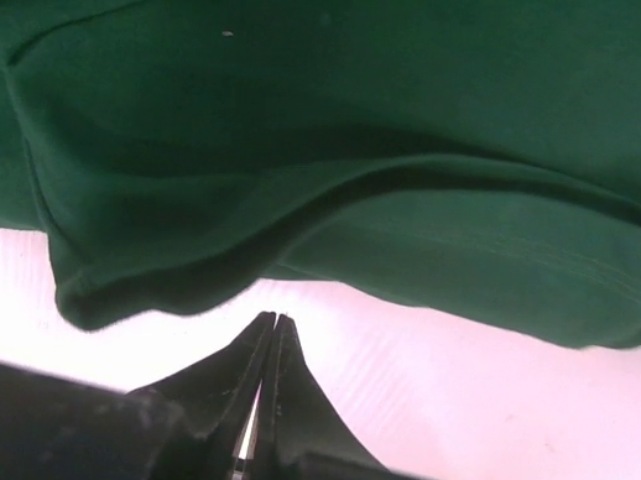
Prompt: The shirt at pixel (328, 85) — depth? Use a full sentence.
Response: The camera sees the shirt at pixel (328, 85) at a depth of 0.157 m.

Prompt: How far off is pixel (189, 219) from whoever took this picture? Use a full sentence.
Response: Along the camera's viewing axis, pixel (189, 219) is 0.154 m out.

Prompt: Tell me the distance between the camera and pixel (632, 107). Use a full sentence.
Response: The distance between the lens and pixel (632, 107) is 0.157 m.

Prompt: camera to pixel (135, 118) distance pls
Use a full sentence.
Response: From where the picture was taken, pixel (135, 118) is about 0.159 m away.

